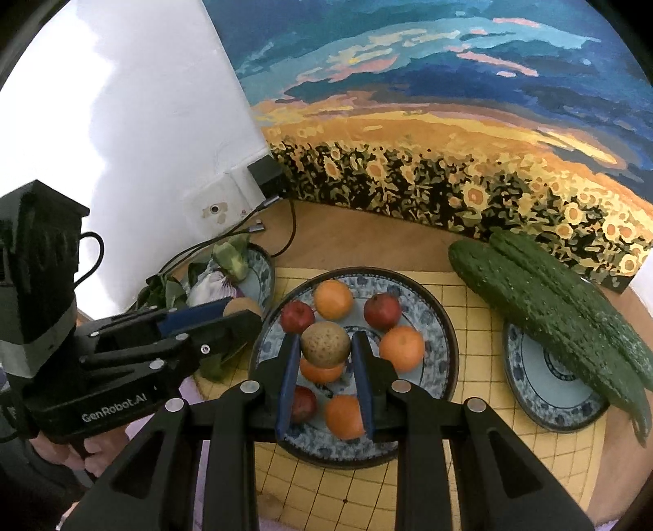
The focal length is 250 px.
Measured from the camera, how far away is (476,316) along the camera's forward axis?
7.59 inches

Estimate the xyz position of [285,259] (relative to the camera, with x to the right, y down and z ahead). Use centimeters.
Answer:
(-5.4, -1.8, 31.6)

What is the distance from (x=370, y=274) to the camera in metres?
0.235

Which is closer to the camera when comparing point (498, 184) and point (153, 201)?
point (498, 184)

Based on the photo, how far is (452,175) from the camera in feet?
0.675

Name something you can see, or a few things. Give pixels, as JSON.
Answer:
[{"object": "small plate", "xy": [543, 392]}]

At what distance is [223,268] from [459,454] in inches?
11.66

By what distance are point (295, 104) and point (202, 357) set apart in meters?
0.271

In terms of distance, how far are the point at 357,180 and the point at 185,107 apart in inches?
10.17

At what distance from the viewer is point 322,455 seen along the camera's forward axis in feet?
0.498

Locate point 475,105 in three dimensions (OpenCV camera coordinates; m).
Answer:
(0.117, -0.133, 0.139)

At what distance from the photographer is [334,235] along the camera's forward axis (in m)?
0.316

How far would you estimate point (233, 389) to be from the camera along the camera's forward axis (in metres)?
0.075

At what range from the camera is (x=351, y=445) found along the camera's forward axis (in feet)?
0.510

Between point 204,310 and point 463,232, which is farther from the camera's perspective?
point 463,232

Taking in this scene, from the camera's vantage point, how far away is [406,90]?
16.4 centimetres

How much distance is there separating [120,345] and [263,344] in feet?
0.435

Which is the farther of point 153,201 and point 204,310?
point 153,201
